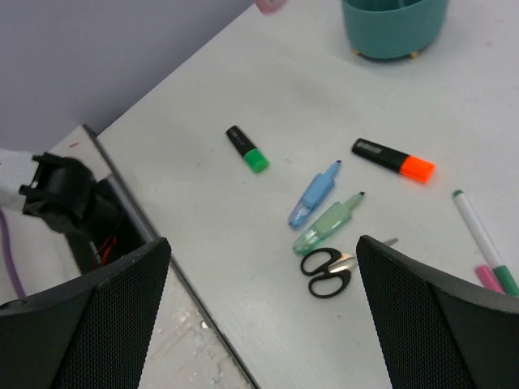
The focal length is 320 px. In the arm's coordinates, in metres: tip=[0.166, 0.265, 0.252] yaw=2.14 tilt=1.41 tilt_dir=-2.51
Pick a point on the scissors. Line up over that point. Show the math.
Scissors: pixel (326, 271)
Going straight down, the gripper lands at: (340, 320)
Offset right in the picture ≈ -0.010 m
Offset up in the picture ≈ 0.054 m
Picture right, in the arm's axes = (cos(yaw), sin(yaw)) = (cos(2.14), sin(2.14)) = (-0.539, 0.842)
Picture up, in the arm's axes = (-sin(yaw), cos(yaw)) = (-0.842, -0.539)
Move = offset right × picture right + offset up × picture up = -0.010 × (-0.539, 0.842) + 0.054 × (-0.842, -0.539) = (-0.040, -0.038) m
Goal = tip + move = (0.166, 0.265) + (-0.040, -0.038) = (0.126, 0.227) m
Distance to move = √((-0.040)² + (-0.038)²) = 0.055 m
Lined up already (within 0.02 m)? 0.055 ≥ 0.02, so no
